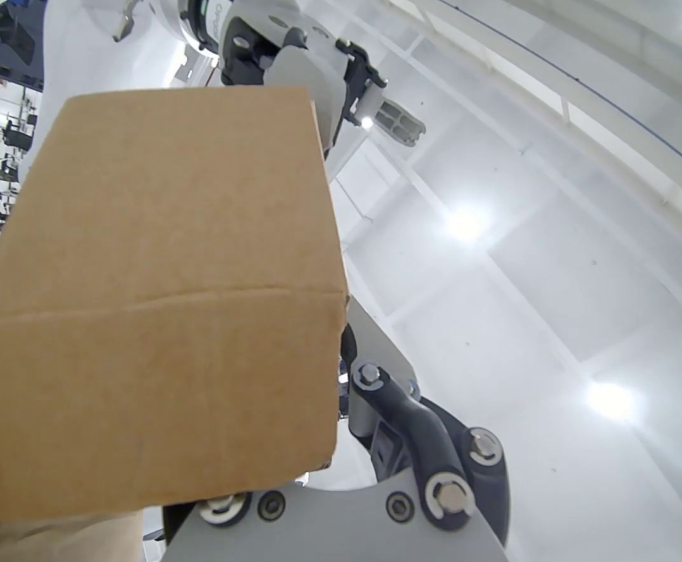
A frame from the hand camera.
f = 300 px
Question: What's the camera's distance to the spot at (217, 265)? [millimetres] Answer in JSON.
Answer: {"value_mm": 61}

Question: Find the depth of the spot at (517, 62). [millimetres] Answer in JSON.
Answer: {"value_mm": 3867}

Question: Check: the spot at (592, 16) nearer than 1700 millimeters to camera? Answer in JSON.
Answer: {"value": false}

Question: Estimate the distance from the camera to the spot at (167, 157). [millimetres] Answer in JSON.
Answer: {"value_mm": 76}

